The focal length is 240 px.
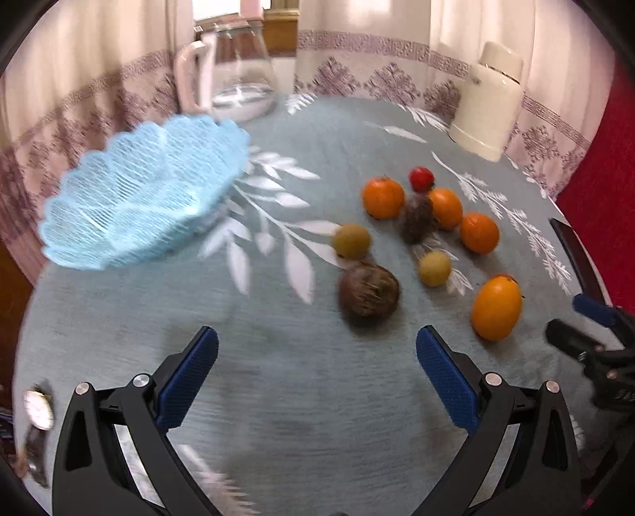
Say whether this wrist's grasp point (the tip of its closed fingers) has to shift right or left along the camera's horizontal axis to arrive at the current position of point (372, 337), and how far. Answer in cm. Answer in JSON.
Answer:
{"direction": "right", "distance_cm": 3.5}

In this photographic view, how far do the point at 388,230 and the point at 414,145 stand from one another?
208 mm

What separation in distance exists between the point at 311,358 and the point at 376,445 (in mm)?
63

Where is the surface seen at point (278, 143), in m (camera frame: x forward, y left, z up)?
(0.296, 0.049, 0.154)

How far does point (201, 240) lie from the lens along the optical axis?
18.5 cm

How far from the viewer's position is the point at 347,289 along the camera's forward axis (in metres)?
0.145

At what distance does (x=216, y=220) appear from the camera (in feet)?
0.656

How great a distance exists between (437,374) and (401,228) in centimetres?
12.7

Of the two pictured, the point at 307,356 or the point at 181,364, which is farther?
the point at 307,356

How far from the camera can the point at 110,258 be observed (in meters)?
0.155

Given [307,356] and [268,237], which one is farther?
[268,237]

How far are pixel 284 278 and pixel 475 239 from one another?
0.534ft

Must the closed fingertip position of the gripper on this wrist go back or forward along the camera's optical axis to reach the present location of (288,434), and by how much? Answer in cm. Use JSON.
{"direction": "back", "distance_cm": 3.0}

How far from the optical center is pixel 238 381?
11.7cm

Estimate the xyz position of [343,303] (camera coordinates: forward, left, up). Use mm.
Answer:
(144, -17, -26)

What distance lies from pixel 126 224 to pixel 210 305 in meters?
0.138

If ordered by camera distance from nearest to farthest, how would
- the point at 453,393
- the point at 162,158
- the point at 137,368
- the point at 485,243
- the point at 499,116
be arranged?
the point at 453,393 < the point at 137,368 < the point at 485,243 < the point at 162,158 < the point at 499,116

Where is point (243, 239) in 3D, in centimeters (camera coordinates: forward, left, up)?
(18.7, 5.7, 1.6)

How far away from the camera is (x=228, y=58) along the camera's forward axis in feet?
0.950

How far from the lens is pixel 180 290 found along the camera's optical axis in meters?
0.153

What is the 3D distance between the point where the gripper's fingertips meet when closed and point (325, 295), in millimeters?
32

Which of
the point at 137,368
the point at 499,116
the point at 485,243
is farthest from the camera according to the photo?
the point at 499,116

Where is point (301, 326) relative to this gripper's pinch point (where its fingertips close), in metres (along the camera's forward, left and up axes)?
(0.014, 0.008, -0.005)

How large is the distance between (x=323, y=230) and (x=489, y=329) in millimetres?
149

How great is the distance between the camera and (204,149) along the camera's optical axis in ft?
0.751

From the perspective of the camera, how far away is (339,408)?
112mm

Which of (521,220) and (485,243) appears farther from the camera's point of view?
(521,220)
